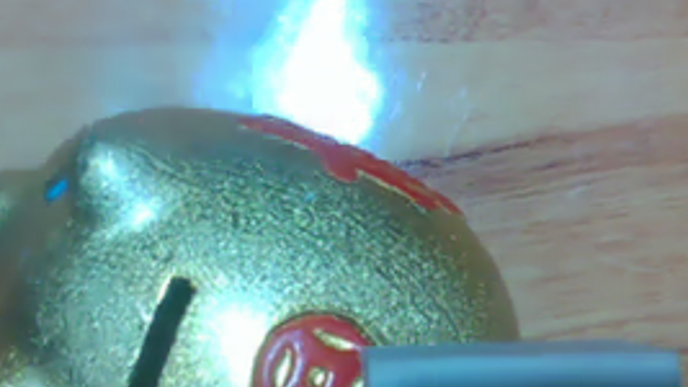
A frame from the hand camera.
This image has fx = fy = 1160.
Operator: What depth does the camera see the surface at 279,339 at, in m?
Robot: About 0.265 meters from the camera.
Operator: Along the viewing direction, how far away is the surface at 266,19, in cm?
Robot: Roughly 39.0 centimeters.
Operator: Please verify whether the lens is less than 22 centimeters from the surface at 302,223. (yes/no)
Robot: No
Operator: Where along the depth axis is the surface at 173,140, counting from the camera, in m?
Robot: I'd estimate 0.288 meters.
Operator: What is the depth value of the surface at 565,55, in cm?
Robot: The depth is 38.9 centimeters.
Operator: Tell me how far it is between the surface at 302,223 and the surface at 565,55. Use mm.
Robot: About 150 millimeters.
